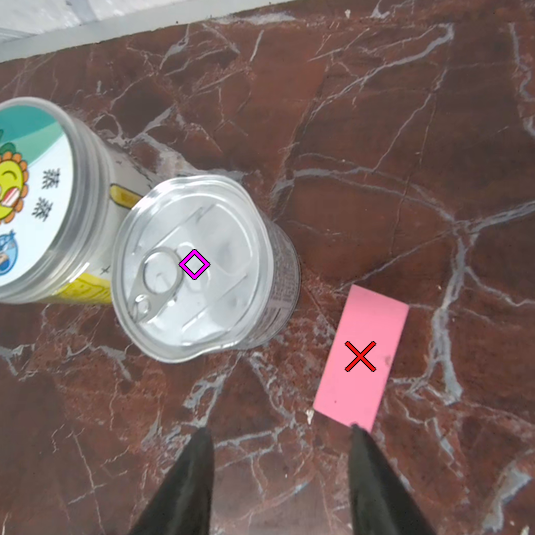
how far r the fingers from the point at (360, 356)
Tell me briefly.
It measures 82 millimetres.
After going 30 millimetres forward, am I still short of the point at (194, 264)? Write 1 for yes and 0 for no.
1
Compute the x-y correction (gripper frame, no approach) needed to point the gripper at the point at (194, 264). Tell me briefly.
Slide 37 millimetres left and 16 millimetres up.
